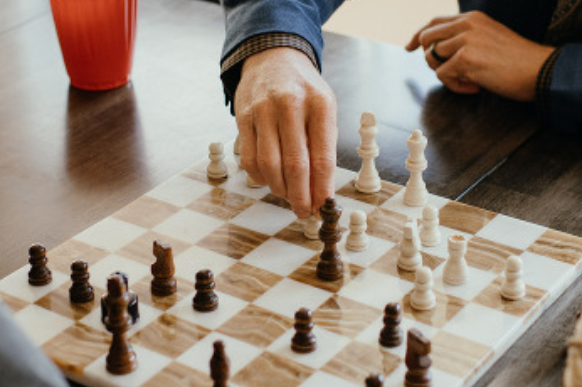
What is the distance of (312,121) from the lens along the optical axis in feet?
4.70

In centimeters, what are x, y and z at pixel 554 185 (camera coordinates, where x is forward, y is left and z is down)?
(146, -32, -1)

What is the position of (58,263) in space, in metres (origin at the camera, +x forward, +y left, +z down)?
(1.27, 0.25, 0.08)

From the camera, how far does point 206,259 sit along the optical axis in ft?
4.21

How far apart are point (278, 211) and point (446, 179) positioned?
22cm

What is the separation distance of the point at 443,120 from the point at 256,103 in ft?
1.03

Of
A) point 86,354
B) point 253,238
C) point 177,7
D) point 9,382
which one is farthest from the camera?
point 177,7

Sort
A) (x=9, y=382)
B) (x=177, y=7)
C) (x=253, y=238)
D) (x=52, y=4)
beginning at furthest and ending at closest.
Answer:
(x=177, y=7)
(x=52, y=4)
(x=253, y=238)
(x=9, y=382)

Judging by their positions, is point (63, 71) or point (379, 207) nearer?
point (379, 207)

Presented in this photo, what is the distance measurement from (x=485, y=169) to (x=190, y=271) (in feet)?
1.44

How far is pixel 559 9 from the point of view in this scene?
1939 millimetres

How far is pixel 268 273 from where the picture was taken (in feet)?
4.14

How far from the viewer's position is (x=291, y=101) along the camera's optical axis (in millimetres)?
1428

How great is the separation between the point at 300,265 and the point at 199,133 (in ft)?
1.26

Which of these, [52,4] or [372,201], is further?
[52,4]

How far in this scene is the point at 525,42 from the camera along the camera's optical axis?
5.52ft

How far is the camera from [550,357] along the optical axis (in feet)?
3.71

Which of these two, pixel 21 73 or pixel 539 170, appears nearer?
pixel 539 170

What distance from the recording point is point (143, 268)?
4.17 feet

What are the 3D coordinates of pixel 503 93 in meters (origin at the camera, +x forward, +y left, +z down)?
(1.67, -0.29, -0.14)

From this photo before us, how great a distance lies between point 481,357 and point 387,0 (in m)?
2.66

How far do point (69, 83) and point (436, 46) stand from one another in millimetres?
540

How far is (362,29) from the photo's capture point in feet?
12.4
